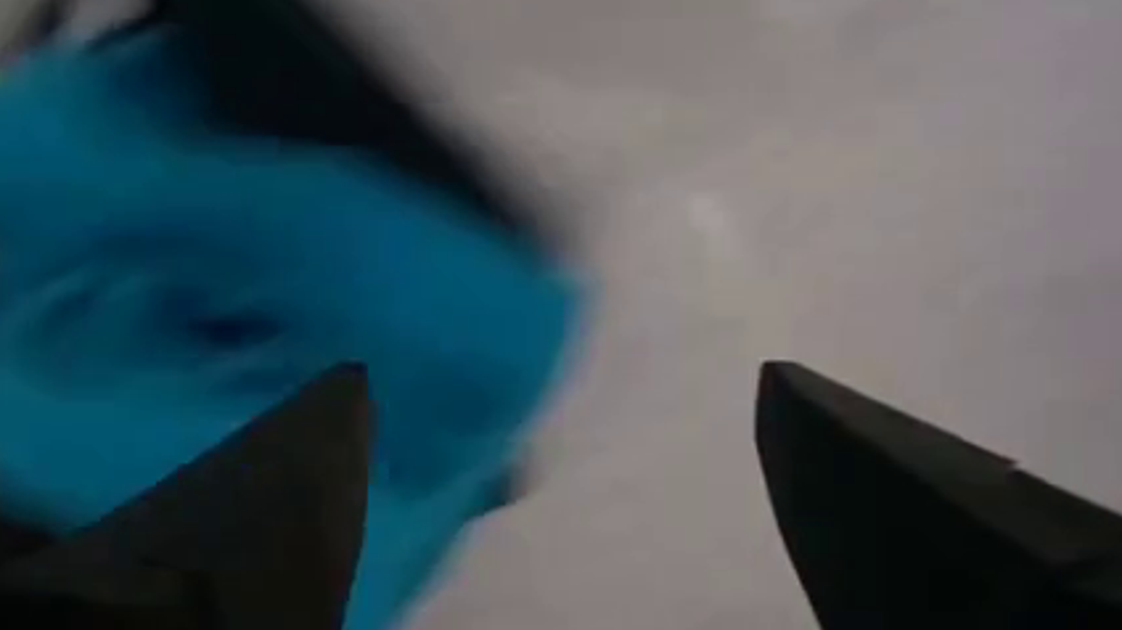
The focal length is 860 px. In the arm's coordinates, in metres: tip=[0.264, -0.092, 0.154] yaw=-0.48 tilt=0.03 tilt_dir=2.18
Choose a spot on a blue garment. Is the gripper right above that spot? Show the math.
Blue garment: at (220, 263)
Where the gripper would land: (550, 141)
Error right in the image ≈ -0.081 m
Error up in the image ≈ -0.017 m
Image right, in the arm's axes = (cos(yaw), sin(yaw)) = (cos(-0.48), sin(-0.48)) = (0.887, -0.462)
Image up, in the arm's axes = (-sin(yaw), cos(yaw)) = (0.462, 0.887)
Move = error right × image right + error up × image up = -0.081 × (0.887, -0.462) + (-0.017) × (0.462, 0.887) = (-0.080, 0.022) m
New position = tip + move = (0.264, -0.092) + (-0.080, 0.022) = (0.184, -0.070) m
Length of the move = √((-0.080)² + 0.022²) = 0.083 m
Lined up (within 0.02 m)? 0.083 ≥ 0.02, so no
